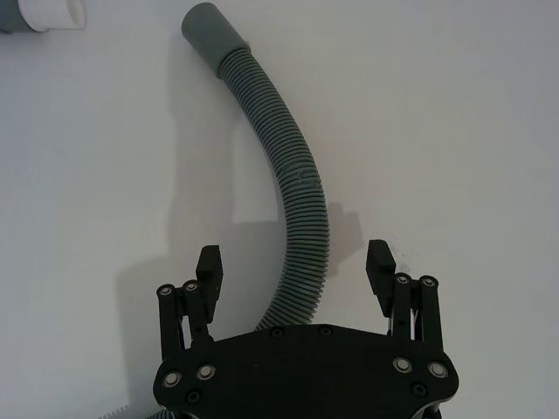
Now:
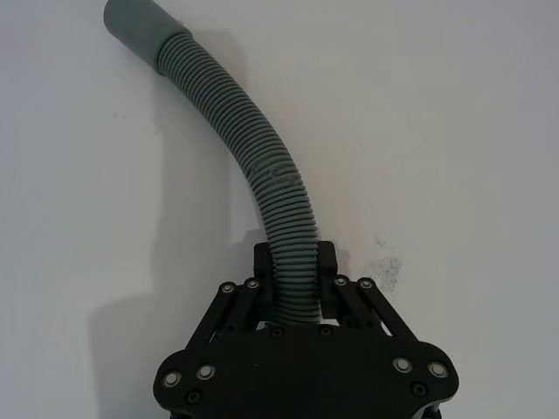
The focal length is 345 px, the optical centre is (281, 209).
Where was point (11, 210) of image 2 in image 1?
[94, 182]
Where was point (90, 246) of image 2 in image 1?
[155, 221]
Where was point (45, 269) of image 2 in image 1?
[116, 235]
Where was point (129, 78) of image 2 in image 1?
[205, 85]
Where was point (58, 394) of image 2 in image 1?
[113, 340]
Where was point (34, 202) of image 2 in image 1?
[113, 178]
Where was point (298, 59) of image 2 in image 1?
[348, 89]
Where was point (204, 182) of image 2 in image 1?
[256, 180]
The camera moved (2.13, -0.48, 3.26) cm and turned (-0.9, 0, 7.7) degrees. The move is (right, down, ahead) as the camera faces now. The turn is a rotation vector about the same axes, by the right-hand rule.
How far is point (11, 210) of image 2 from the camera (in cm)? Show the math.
Same point in image 1: (94, 182)
Lens distortion: small
Without the rotation = (94, 182) rotated by (0.9, 0, -7.7) degrees = (92, 202)
Shift in x = 92 - 11 = 81 px
Pixels from centre = 92 - 281 = -189 px
Depth = (focal length * move right - pixels from centre * move ahead) / shift = (345 * 2.13 - (-189) * 3.26) / 81 = (734.85 - (-616.14)) / 81 = 1350.99 / 81 = 16.7 cm
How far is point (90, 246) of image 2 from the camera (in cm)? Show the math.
Same point in image 1: (155, 221)
Lens distortion: small
Without the rotation = (155, 221) rotated by (0.9, 0, -7.7) degrees = (157, 232)
Shift in x = 157 - 90 = 67 px
Pixels from centre = 157 - 281 = -124 px
Depth = (focal length * move right - pixels from centre * move ahead) / shift = (345 * 2.13 - (-124) * 3.26) / 67 = (734.85 - (-404.24)) / 67 = 1139.09 / 67 = 17.0 cm
